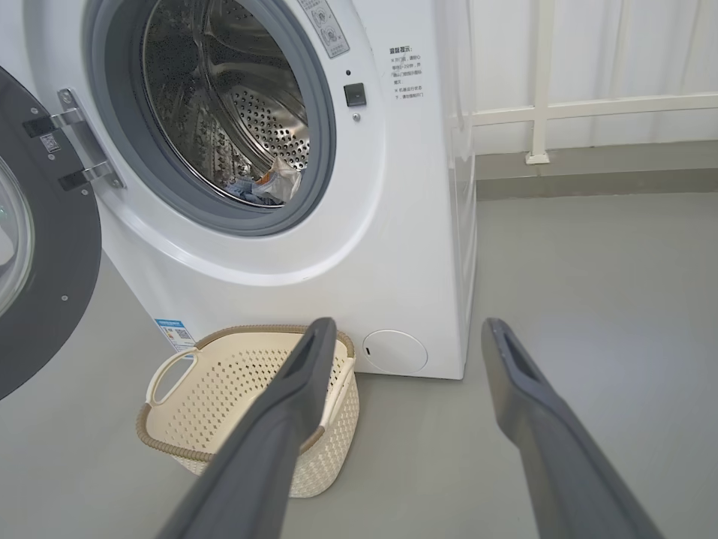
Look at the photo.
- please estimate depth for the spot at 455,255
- around 0.451m
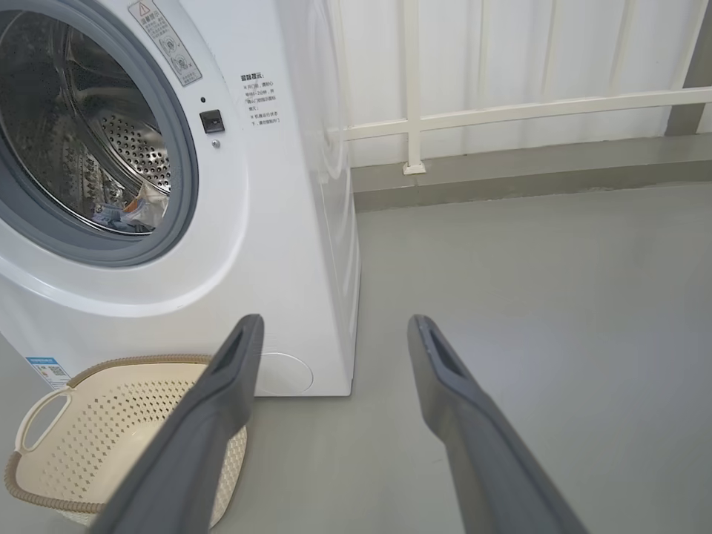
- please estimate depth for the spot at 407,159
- around 1.141m
